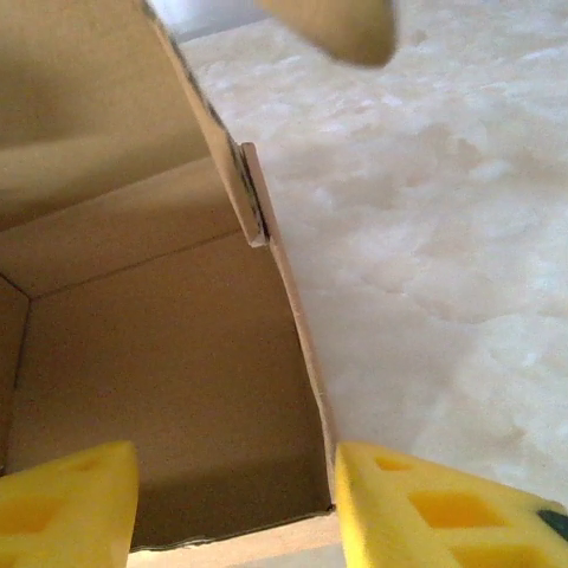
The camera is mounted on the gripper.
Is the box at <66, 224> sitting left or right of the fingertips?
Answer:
Left.
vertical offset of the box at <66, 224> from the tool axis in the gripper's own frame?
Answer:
Up by 0.6 cm.
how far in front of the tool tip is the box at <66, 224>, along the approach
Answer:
13.7 cm.
